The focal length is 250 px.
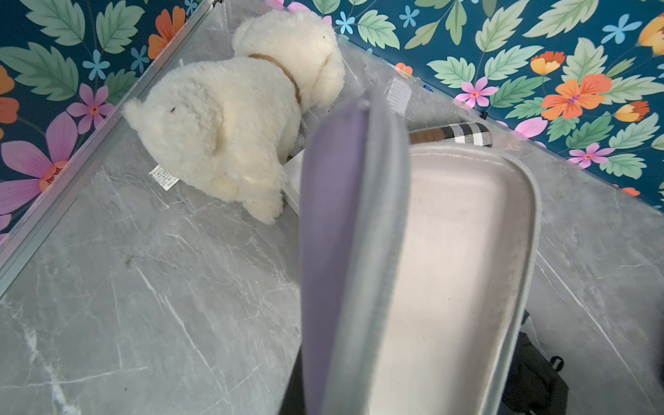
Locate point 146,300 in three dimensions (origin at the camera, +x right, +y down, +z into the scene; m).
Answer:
(-0.187, 0.088, 0.247)

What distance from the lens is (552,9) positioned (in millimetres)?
338

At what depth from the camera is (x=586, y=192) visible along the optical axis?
472mm

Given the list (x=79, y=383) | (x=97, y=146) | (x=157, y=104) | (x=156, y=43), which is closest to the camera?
(x=157, y=104)

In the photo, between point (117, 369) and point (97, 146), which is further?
point (97, 146)

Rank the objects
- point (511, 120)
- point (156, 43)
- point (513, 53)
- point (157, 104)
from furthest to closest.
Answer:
point (511, 120)
point (513, 53)
point (156, 43)
point (157, 104)

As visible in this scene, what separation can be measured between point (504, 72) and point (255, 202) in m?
0.431

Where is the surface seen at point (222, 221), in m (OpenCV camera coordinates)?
(-0.128, 0.015, 0.289)

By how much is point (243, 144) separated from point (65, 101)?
245mm

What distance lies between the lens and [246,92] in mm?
220

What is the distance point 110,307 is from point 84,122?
0.217 m

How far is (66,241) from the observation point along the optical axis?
0.805 ft

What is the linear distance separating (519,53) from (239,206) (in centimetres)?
45.1

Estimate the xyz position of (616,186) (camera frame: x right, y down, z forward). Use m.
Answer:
(0.548, -0.038, 0.511)

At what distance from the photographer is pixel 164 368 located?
234 mm

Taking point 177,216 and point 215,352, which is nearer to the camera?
point 215,352

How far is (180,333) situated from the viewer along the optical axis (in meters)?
0.246

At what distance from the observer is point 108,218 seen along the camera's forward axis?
261 millimetres

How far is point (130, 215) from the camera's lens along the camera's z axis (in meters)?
0.267

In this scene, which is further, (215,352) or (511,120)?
(511,120)

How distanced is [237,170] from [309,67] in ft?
0.476

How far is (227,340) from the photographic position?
255 mm

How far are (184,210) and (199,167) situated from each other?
0.083 metres
